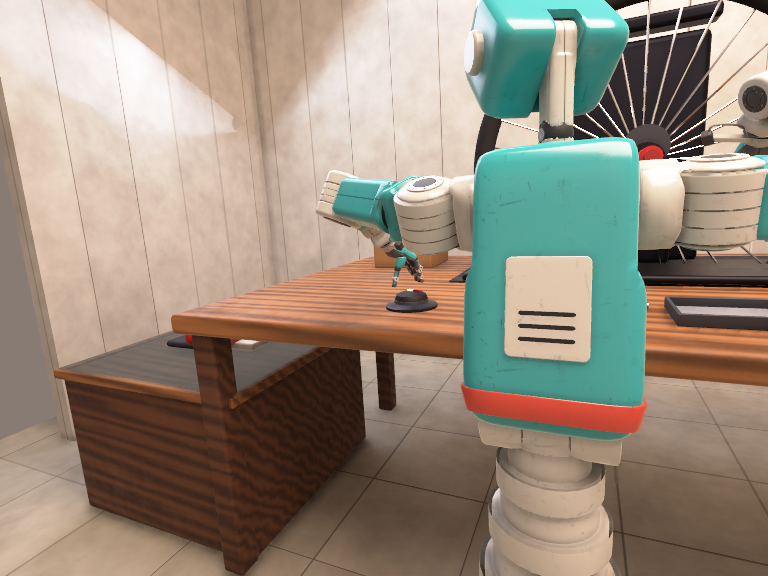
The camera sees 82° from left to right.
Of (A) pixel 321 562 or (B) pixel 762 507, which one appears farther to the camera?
(B) pixel 762 507

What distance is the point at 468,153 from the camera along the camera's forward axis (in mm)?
2560

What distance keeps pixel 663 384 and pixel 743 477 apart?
79.0 centimetres

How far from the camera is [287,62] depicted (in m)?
2.92

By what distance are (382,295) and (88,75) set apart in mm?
1896

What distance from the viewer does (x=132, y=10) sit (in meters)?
2.23

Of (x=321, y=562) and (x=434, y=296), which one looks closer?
(x=434, y=296)

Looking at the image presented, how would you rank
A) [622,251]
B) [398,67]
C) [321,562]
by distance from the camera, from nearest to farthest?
[622,251]
[321,562]
[398,67]

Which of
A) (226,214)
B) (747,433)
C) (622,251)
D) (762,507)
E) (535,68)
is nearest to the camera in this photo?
(622,251)

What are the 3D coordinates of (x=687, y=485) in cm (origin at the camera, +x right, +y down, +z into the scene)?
(101.0, 65.7, 147.3)

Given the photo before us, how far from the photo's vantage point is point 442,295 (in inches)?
44.42

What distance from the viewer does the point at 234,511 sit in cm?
117.2

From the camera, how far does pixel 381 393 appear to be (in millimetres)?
2128

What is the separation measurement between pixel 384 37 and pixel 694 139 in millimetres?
1967

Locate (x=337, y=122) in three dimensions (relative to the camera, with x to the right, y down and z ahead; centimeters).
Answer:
(-30.0, -106.9, 285.9)

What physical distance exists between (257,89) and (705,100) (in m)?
2.71

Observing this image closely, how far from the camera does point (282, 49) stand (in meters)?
2.92

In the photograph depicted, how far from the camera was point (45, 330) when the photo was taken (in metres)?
1.94

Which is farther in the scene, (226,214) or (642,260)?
(226,214)

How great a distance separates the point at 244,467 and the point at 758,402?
87.50 inches

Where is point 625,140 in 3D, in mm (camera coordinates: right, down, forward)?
(227, -139, 416)

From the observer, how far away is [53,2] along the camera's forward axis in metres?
1.90

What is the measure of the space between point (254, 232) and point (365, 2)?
1.60 m
